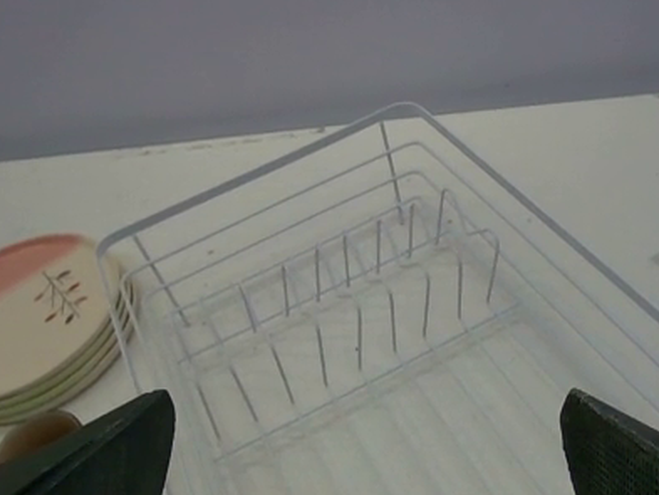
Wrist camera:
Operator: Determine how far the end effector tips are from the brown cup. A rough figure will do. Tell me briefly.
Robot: I'd put it at 16 inches.
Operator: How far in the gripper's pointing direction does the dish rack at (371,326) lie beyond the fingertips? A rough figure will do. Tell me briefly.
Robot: 11 inches in the pointing direction.
